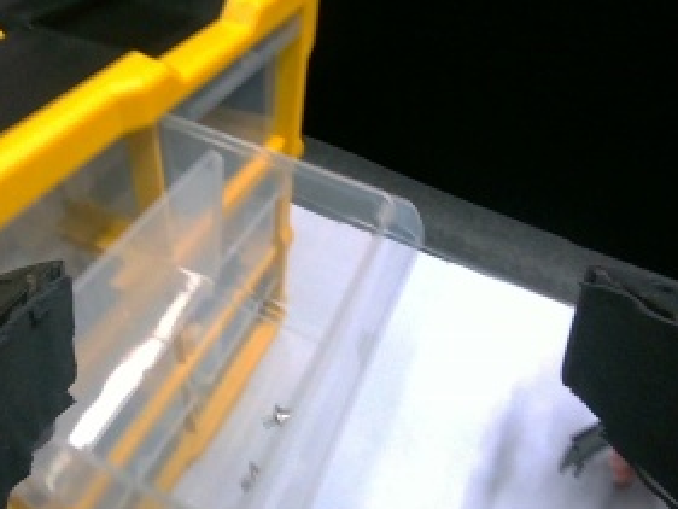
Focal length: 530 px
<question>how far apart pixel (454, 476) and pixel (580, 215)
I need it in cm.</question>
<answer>About 113.5cm apart.</answer>
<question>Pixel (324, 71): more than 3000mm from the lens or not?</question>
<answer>No.</answer>
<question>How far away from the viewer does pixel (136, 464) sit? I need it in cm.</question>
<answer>Its depth is about 29.5cm.</answer>
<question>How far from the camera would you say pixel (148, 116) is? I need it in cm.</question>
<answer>That's 17.6cm.</answer>
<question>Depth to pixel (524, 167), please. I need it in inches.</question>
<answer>I'd say 54.1in.</answer>
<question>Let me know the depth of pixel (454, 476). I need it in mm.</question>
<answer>About 422mm.</answer>
